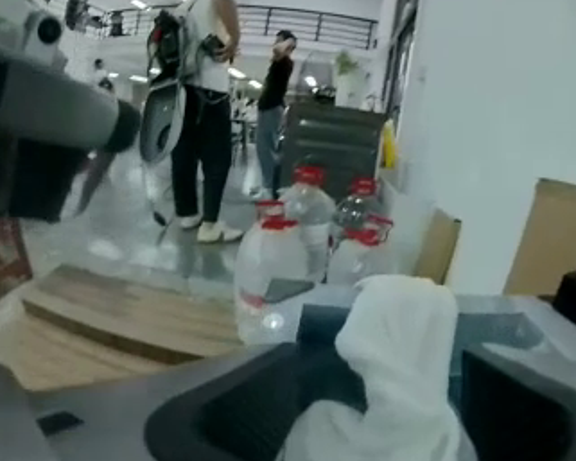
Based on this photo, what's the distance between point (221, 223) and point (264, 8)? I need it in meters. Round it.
5.6 m

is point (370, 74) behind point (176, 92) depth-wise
yes

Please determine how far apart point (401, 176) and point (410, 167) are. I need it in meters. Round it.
0.2 m

